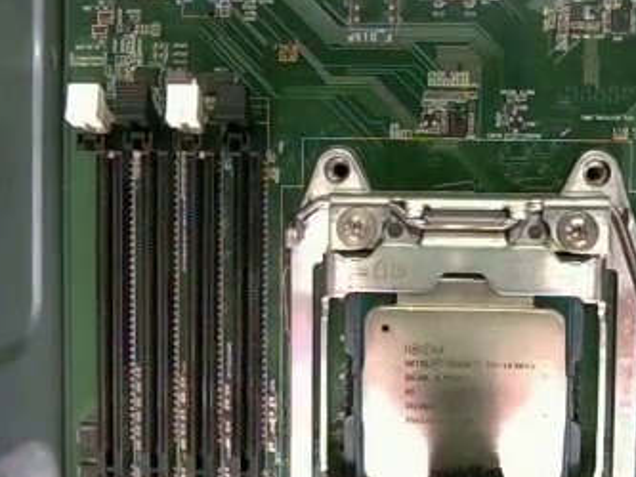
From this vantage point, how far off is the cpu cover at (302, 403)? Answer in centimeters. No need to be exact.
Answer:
17 cm
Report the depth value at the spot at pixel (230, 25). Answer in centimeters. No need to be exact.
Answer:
17 cm
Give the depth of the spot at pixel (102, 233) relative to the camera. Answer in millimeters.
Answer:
169 mm
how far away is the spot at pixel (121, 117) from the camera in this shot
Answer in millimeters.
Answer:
152 mm
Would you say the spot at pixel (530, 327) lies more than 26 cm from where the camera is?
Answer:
No
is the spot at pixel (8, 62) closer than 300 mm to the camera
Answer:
Yes
